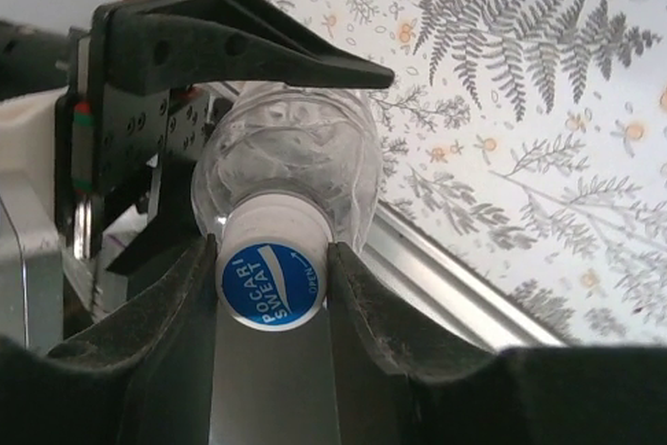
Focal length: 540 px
<question>Treated as a south-up map, would the bottle seen at (288, 168) lie to the north of the white cap seen at (271, 271)?
A: yes
B: no</question>
<answer>B</answer>
<question>If you pan a magnifier downward starting at the photo's top edge, which of the white cap seen at (271, 271) or the bottle seen at (288, 168) does it pass over first?
A: the bottle
B: the white cap</question>
<answer>A</answer>
